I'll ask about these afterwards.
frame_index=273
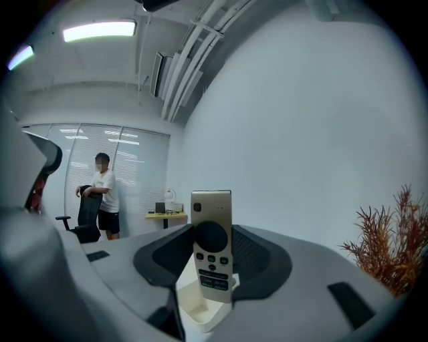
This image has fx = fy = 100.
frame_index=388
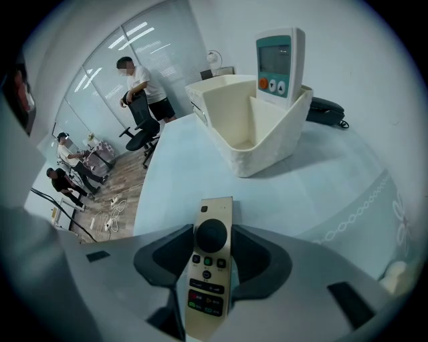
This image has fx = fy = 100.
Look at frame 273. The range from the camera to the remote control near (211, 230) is 99 mm.
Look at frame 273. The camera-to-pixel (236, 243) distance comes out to 89 mm.
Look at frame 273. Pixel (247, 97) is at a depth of 624 mm.
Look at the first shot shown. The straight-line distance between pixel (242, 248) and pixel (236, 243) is 10 mm.
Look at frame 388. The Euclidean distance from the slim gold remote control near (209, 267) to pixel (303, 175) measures 169 mm.
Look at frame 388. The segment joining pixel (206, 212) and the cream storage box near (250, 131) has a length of 146 mm.
